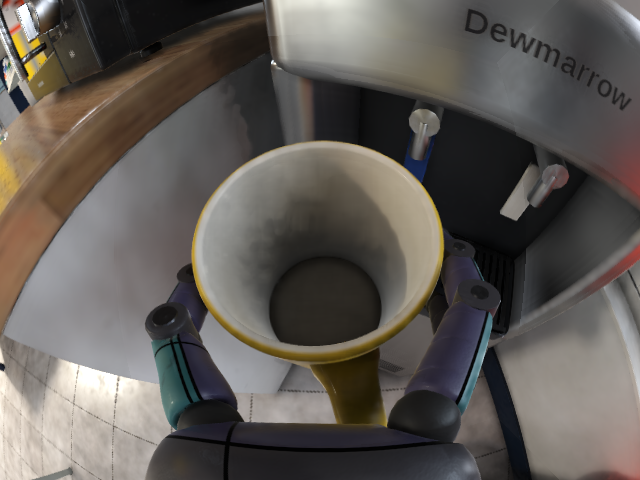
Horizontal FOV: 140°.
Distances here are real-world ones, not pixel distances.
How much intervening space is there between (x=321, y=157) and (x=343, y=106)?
0.429 ft

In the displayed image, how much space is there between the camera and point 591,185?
14.9cm

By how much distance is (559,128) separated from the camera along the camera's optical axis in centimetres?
8.0

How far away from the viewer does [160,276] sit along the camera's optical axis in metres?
0.207

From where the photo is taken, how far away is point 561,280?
174mm

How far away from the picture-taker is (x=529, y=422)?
50.2cm

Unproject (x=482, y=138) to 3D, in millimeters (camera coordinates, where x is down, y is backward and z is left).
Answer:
(-97, -203, -155)

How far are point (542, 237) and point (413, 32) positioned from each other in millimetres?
284

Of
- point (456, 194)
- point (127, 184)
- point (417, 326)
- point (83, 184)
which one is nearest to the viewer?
point (83, 184)

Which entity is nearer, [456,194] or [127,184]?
[127,184]

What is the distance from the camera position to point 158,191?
177mm

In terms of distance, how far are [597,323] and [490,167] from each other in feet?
1.640

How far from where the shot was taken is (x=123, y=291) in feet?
0.555

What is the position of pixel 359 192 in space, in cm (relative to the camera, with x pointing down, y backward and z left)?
(-2.1, -11.3, -1.7)

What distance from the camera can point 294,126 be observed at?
170 millimetres

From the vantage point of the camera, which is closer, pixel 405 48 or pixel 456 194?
pixel 405 48

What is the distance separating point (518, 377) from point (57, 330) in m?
1.017

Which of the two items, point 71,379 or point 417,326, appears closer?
point 417,326

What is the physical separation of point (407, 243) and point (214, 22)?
34.0cm

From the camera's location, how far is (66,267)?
11.5 cm

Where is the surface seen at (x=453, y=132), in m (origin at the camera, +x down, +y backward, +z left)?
(-0.104, -0.216, -0.129)

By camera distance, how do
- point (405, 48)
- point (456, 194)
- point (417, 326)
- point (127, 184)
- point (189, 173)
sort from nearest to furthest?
point (405, 48)
point (127, 184)
point (189, 173)
point (456, 194)
point (417, 326)

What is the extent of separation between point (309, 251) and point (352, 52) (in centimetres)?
11.7
